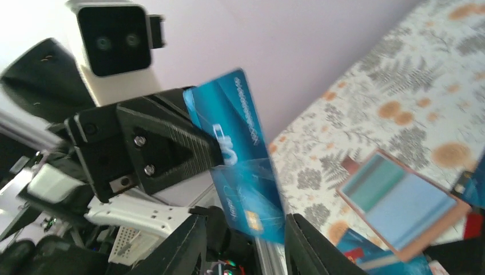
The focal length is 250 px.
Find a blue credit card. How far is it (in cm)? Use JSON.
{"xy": [219, 104], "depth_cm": 11.4}
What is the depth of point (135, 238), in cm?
86.4
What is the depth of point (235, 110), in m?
0.109
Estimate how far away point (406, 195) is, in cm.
34.2
